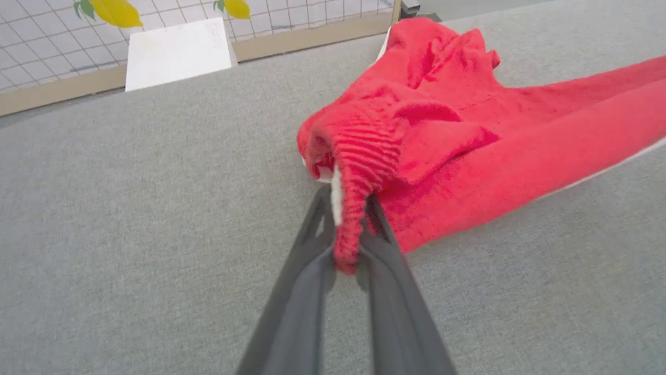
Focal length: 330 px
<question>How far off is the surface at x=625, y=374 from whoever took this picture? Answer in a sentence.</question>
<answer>In this image, the depth of the surface at x=625, y=374 is roughly 0.209 metres.</answer>
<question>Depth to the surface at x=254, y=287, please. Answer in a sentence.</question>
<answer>Measured from the camera, the surface at x=254, y=287 is 0.234 metres away.</answer>
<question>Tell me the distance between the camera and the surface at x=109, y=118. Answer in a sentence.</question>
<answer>The camera depth at the surface at x=109, y=118 is 0.333 metres.</answer>
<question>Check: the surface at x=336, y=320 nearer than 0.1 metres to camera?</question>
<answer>no</answer>
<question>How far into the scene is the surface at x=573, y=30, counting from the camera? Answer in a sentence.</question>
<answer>From the viewpoint of this photo, the surface at x=573, y=30 is 0.382 metres away.</answer>
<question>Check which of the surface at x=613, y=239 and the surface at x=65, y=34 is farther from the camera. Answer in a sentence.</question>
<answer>Given the surface at x=613, y=239 and the surface at x=65, y=34, the farther one from the lens is the surface at x=65, y=34.</answer>
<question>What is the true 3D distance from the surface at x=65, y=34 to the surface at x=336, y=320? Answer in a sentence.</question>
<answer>Going straight from the surface at x=65, y=34 to the surface at x=336, y=320 covers 0.892 metres.</answer>
